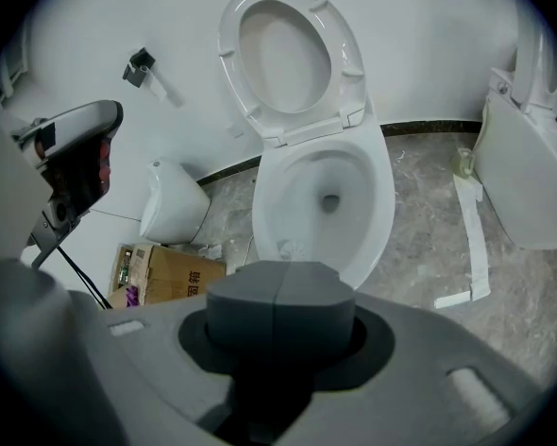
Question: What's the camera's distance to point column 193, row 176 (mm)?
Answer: 1391 mm

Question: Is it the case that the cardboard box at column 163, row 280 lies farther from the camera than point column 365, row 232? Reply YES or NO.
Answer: YES

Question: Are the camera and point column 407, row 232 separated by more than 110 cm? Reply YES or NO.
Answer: NO

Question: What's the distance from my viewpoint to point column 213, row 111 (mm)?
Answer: 703 mm

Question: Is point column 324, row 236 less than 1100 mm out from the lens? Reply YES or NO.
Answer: YES

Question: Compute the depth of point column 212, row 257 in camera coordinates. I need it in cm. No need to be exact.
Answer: 100 cm

